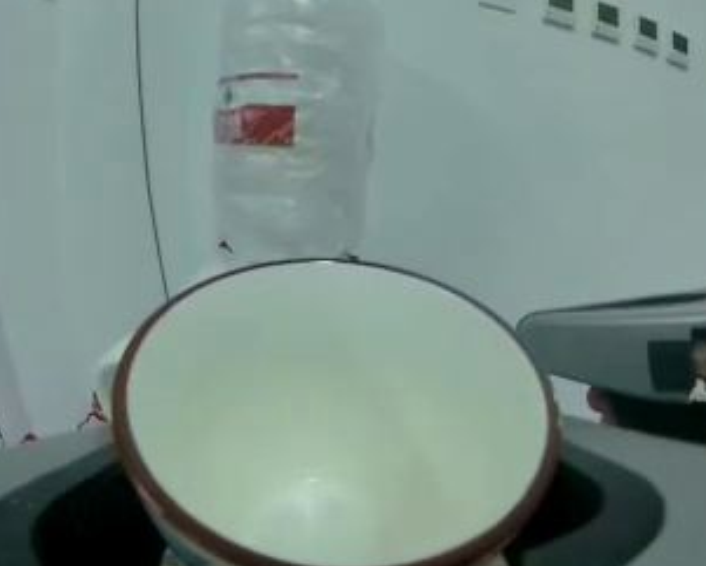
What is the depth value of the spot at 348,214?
538 millimeters.
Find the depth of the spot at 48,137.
Depth: 575 millimeters.
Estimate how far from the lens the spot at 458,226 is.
About 762 millimeters.
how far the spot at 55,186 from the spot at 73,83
Roughly 236 millimeters.
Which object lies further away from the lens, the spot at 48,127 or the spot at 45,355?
That's the spot at 45,355.
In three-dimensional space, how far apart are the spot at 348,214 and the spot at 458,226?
Roughly 329 millimeters in a straight line.
